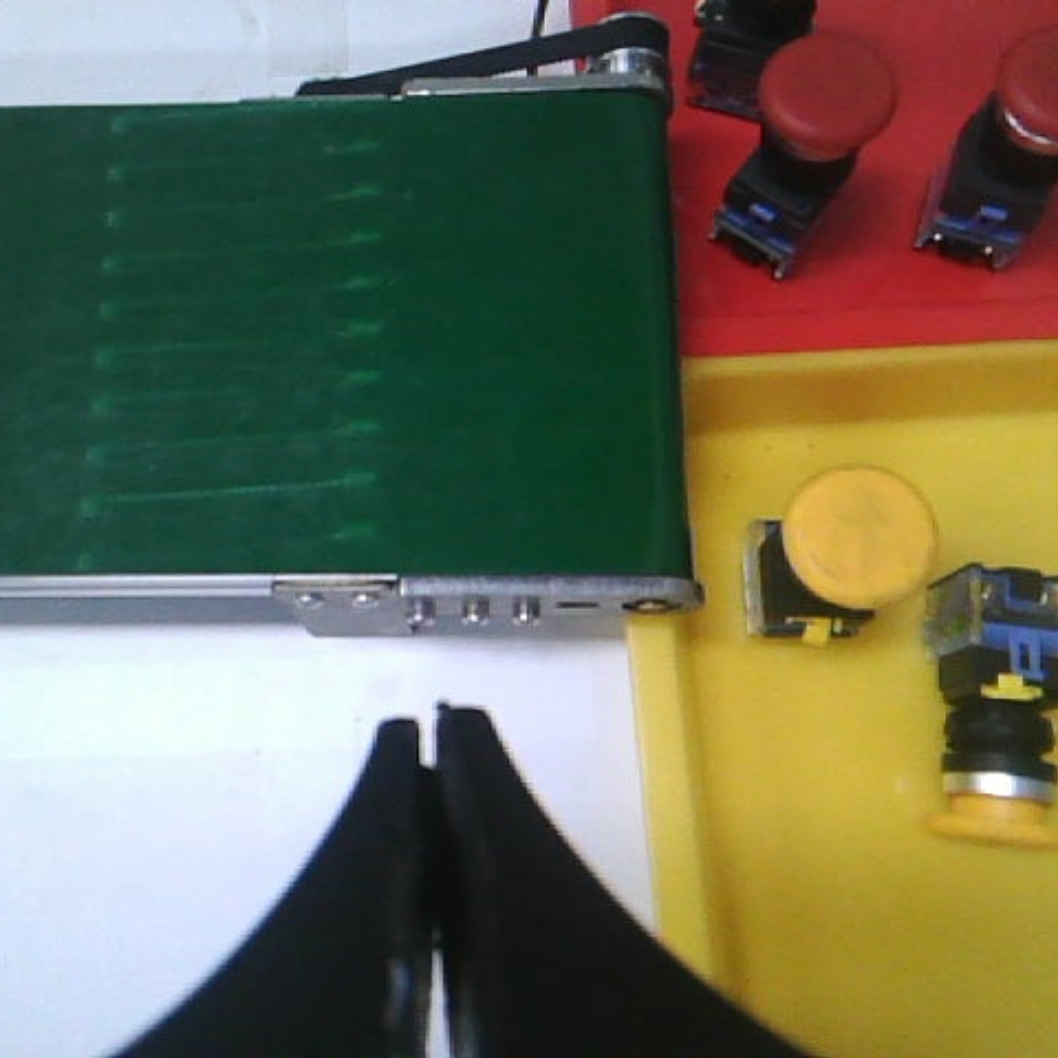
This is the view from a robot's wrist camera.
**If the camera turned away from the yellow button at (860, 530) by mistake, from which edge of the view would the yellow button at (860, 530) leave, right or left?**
Right

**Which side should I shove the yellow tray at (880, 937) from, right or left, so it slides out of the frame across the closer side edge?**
Left

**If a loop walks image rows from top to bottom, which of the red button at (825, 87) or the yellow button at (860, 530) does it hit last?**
The yellow button

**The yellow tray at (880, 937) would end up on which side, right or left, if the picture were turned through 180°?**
Left

